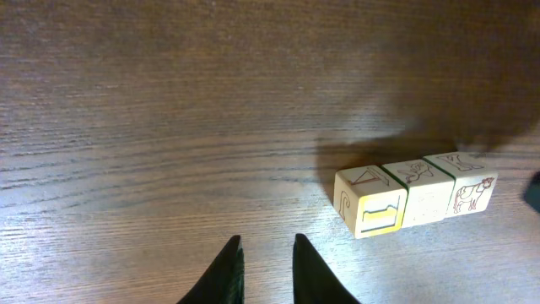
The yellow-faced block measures 1.7 inches across.
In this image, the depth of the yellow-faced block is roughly 5.9 inches.
